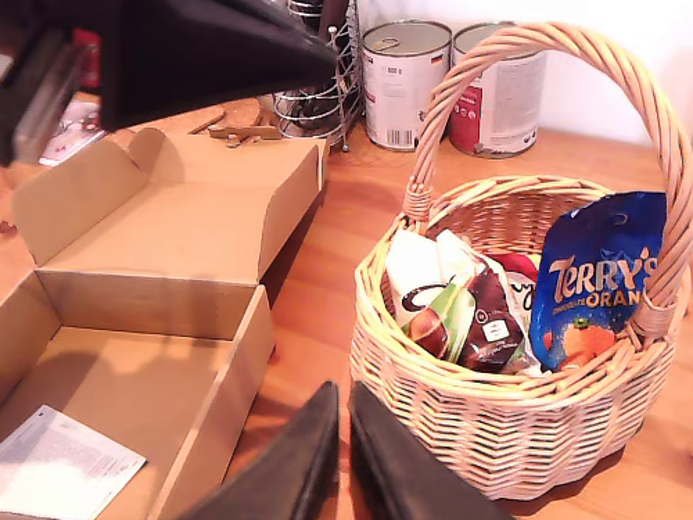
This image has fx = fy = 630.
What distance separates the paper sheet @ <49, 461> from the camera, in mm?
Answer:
Maybe 441 mm.
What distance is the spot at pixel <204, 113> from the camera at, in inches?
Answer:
31.8 in or so.
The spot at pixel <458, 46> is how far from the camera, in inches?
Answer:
About 27.2 in from the camera.
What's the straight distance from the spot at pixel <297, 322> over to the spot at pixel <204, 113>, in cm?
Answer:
Estimated: 38.7 cm.
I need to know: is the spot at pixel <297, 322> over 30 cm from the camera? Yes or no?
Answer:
yes
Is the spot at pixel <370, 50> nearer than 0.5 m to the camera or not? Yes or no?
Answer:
no
